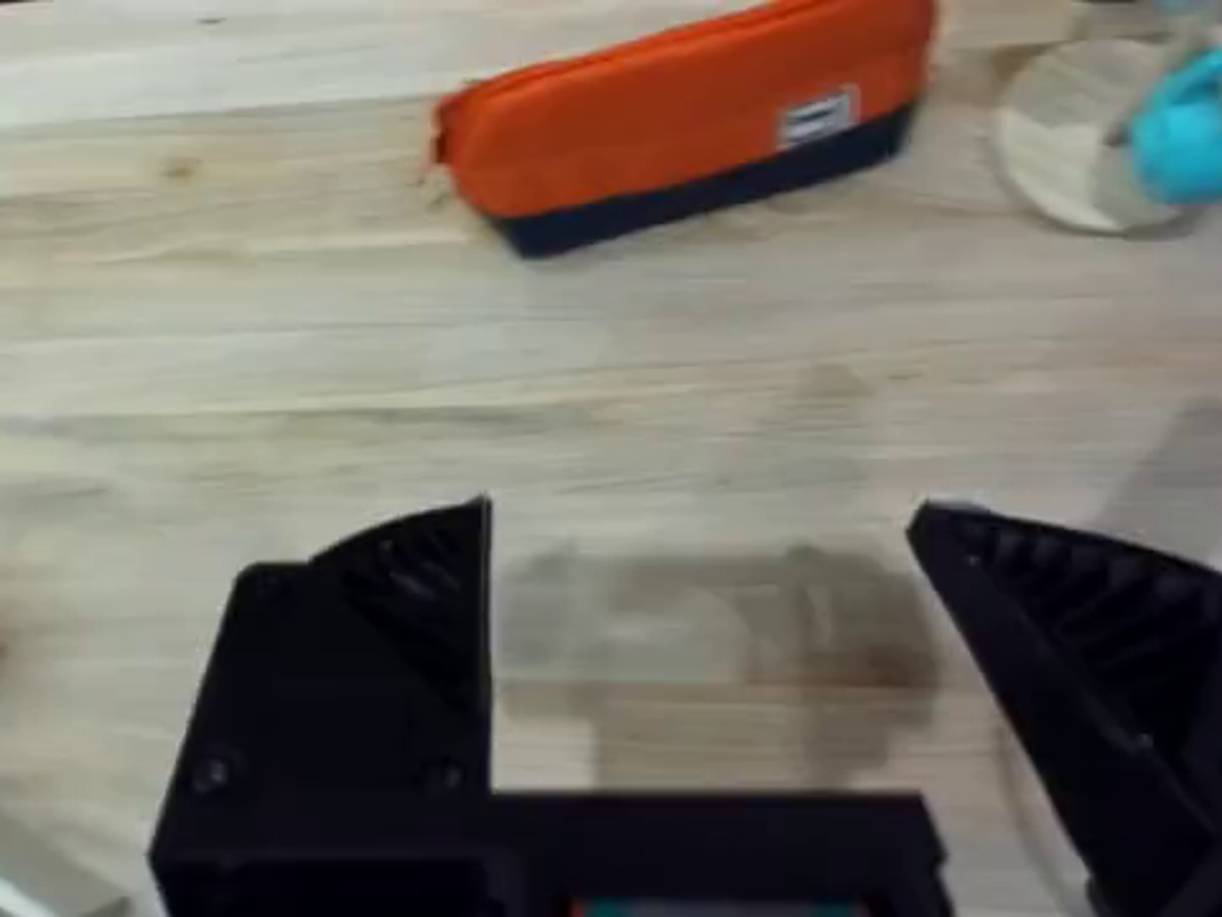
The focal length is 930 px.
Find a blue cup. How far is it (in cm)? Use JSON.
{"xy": [1200, 156], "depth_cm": 37.6}
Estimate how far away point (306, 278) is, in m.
0.523
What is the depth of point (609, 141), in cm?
43.6
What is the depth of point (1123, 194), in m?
0.445
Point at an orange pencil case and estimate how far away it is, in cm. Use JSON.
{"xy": [742, 105], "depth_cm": 42.8}
